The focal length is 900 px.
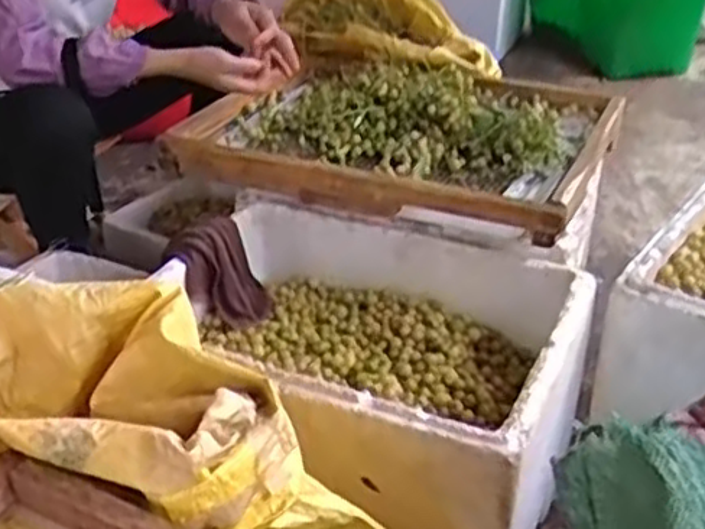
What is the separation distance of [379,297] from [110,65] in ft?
1.642

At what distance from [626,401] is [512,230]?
0.856 feet

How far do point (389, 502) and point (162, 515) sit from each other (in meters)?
0.306

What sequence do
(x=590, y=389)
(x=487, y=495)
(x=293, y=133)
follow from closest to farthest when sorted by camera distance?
(x=487, y=495) → (x=590, y=389) → (x=293, y=133)

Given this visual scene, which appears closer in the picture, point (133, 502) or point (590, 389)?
point (133, 502)

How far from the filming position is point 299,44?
1658 mm

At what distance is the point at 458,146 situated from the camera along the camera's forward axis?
135.7 centimetres

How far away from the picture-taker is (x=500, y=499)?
2.751 ft

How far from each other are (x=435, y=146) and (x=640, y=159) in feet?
4.223

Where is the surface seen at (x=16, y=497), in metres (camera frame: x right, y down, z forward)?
(-0.260, 0.181, 0.694)

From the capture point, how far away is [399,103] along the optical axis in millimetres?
1386

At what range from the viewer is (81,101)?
4.235 ft

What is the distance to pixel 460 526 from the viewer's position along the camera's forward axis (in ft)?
2.883

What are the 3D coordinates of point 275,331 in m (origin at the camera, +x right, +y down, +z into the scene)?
(-0.099, 0.086, 1.149)

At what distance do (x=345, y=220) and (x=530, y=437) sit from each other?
1.624ft

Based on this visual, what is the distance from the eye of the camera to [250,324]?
116.5cm

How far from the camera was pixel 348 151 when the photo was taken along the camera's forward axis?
1.333 metres

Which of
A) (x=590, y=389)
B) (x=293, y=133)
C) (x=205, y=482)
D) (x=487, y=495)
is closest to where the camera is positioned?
(x=205, y=482)

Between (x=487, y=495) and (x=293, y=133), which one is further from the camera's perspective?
(x=293, y=133)

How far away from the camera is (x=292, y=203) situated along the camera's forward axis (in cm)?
126.5

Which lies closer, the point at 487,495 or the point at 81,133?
the point at 487,495

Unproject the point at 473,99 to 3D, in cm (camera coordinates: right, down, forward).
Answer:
(18.8, -25.8, 141.1)

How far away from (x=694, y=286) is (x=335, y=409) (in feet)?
1.859
